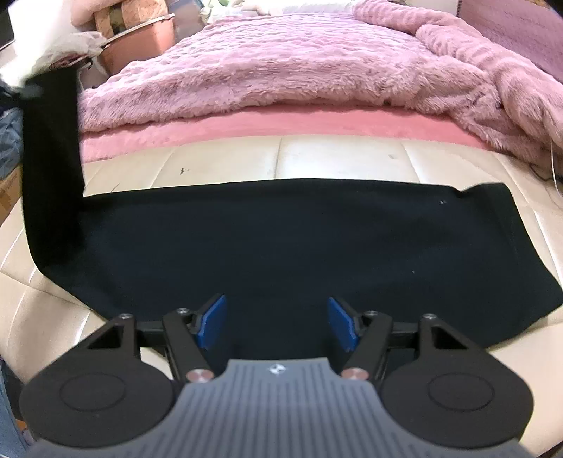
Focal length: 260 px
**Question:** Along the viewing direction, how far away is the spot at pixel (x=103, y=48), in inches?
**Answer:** The camera is 43.8 inches from the spot at pixel (x=103, y=48).

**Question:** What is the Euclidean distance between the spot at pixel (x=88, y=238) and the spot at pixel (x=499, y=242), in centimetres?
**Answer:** About 51.0 centimetres apart.

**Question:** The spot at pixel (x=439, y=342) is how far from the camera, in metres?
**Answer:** I'd say 0.074 metres.

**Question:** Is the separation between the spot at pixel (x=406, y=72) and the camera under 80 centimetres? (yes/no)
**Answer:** yes

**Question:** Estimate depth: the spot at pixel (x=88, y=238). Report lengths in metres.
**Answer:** I'd estimate 0.293 metres.

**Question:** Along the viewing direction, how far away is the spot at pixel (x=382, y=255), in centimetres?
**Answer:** Looks like 23.2 centimetres.

